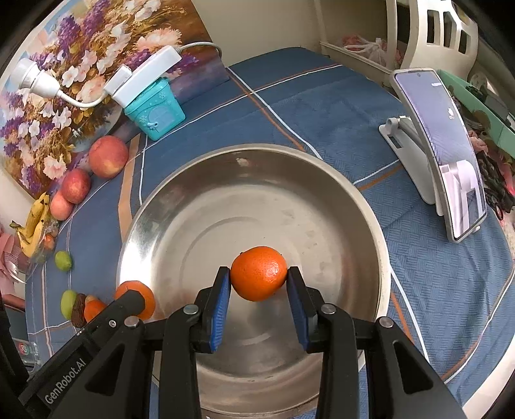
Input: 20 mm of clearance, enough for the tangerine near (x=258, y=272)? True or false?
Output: False.
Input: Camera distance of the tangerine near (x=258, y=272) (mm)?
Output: 106
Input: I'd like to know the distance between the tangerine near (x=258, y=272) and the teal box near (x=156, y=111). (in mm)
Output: 286
